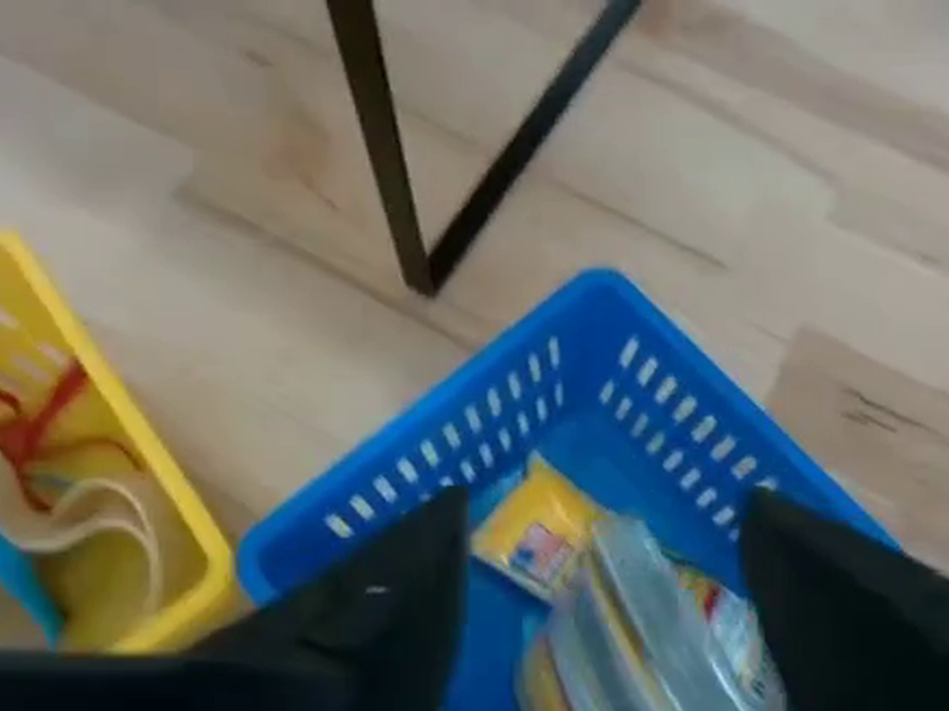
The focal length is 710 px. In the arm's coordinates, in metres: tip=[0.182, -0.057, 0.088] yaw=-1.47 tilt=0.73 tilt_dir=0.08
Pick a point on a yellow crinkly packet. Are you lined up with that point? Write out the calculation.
Yellow crinkly packet: pixel (542, 529)
Going straight down, the gripper lands at: (573, 573)
Gap right in the picture ≈ -0.009 m
Gap up in the picture ≈ 0.011 m
Picture right, in the arm's axes = (cos(yaw), sin(yaw)) = (cos(-1.47), sin(-1.47)) = (0.101, -0.995)
Picture up, in the arm's axes = (-sin(yaw), cos(yaw)) = (0.995, 0.101)
Move = gap right × picture right + gap up × picture up = -0.009 × (0.101, -0.995) + 0.011 × (0.995, 0.101) = (0.010, 0.010) m
New position = tip + move = (0.182, -0.057) + (0.010, 0.010) = (0.192, -0.047) m
Distance to move = √(0.010² + 0.010²) = 0.014 m
Lined up (within 0.02 m)? 0.014 < 0.02, so yes
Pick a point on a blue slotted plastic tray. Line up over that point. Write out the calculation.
Blue slotted plastic tray: pixel (592, 356)
Going straight down, the gripper lands at: (573, 573)
Gap right in the picture ≈ 0.005 m
Gap up in the picture ≈ 0.057 m
Picture right, in the arm's axes = (cos(yaw), sin(yaw)) = (cos(-1.47), sin(-1.47)) = (0.101, -0.995)
Picture up, in the arm's axes = (-sin(yaw), cos(yaw)) = (0.995, 0.101)
Move = gap right × picture right + gap up × picture up = 0.005 × (0.101, -0.995) + 0.057 × (0.995, 0.101) = (0.057, 0.001) m
New position = tip + move = (0.182, -0.057) + (0.057, 0.001) = (0.239, -0.056) m
Distance to move = √(0.057² + 0.001²) = 0.057 m
Lined up already (within 0.02 m)? 0.057 ≥ 0.02, so no
